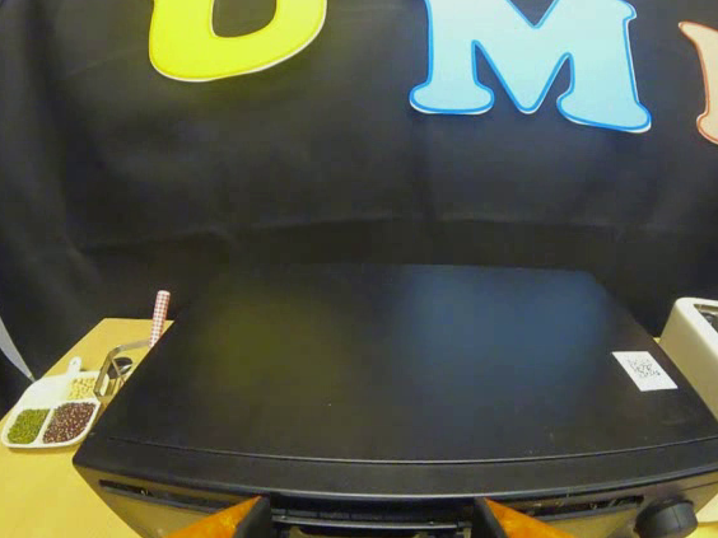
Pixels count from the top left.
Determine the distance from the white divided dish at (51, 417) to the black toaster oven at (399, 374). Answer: 428 mm
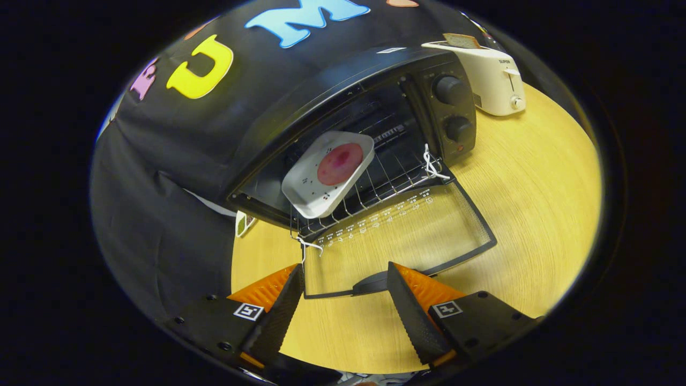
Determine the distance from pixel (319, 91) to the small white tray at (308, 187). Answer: 174 mm
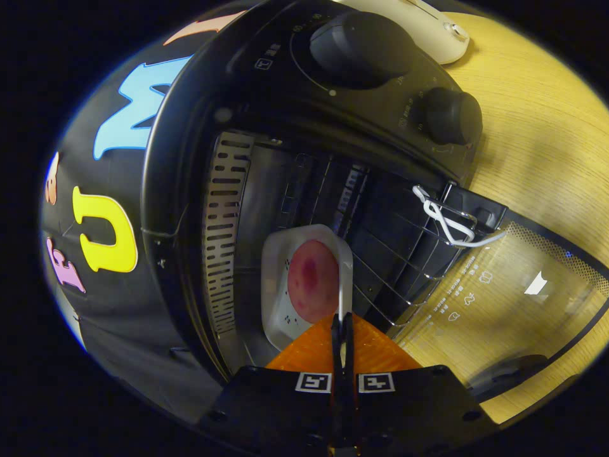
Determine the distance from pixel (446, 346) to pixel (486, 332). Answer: 45 mm
